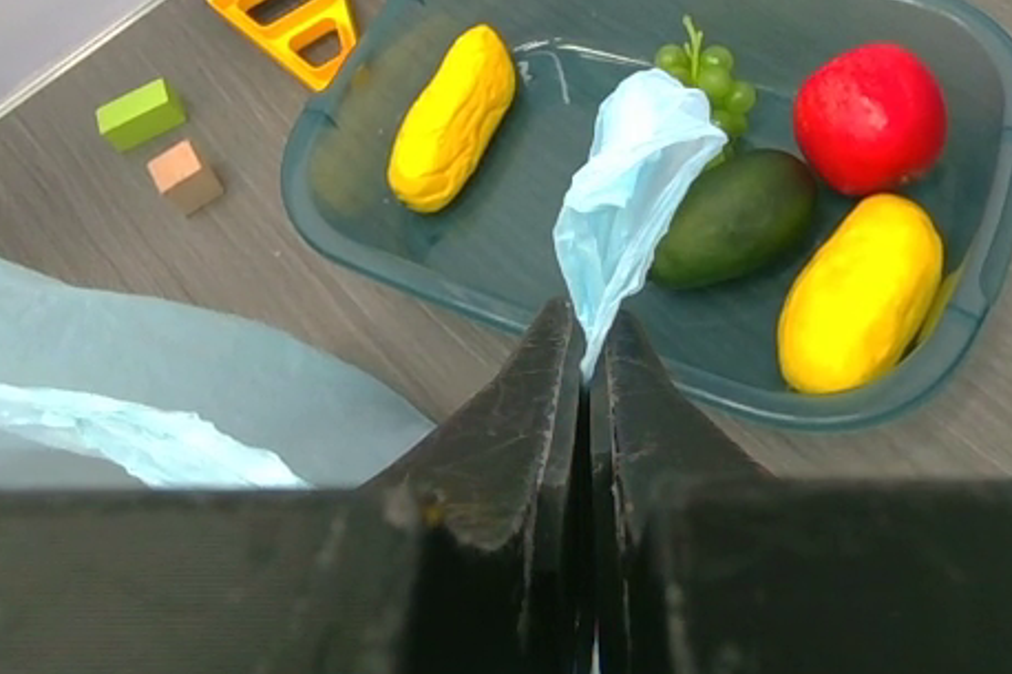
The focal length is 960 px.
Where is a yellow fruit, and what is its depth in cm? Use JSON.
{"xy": [458, 111], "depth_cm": 56.2}
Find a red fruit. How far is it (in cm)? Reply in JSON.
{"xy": [869, 102], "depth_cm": 47.9}
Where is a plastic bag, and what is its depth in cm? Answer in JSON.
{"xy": [659, 140], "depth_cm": 11.8}
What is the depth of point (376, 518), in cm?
3.6
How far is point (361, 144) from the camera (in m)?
0.552
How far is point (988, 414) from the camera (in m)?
0.460
